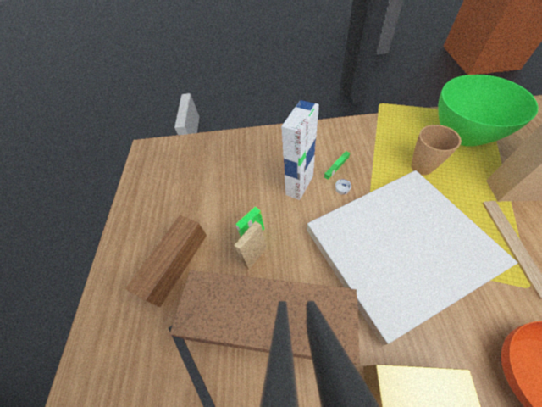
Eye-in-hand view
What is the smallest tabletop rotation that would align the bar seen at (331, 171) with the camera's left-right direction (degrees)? roughly 49 deg
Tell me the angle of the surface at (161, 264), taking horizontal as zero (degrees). roughly 0 deg
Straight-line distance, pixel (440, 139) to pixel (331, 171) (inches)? roughly 8.8 inches
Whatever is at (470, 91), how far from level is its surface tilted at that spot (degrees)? roughly 70 deg
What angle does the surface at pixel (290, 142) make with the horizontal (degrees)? roughly 90 deg
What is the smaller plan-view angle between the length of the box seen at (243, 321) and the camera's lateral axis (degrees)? roughly 8 deg
